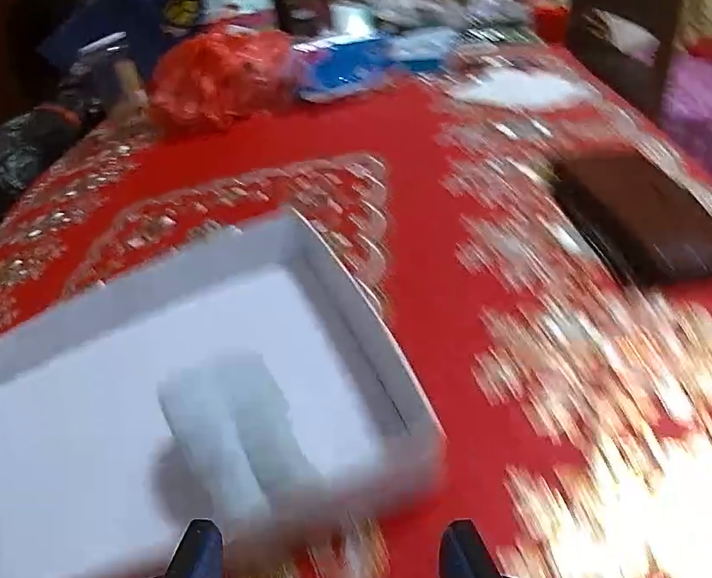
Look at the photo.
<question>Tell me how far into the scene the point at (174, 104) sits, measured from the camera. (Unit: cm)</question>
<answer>68.8 centimetres</answer>
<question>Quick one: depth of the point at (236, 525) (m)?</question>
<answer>0.169 metres</answer>
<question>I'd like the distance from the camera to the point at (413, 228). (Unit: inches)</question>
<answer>14.6 inches</answer>
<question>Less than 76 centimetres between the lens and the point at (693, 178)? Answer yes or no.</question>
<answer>Yes</answer>
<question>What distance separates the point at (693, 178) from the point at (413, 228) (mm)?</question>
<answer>255 millimetres</answer>
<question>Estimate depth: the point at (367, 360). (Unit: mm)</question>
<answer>268 millimetres</answer>
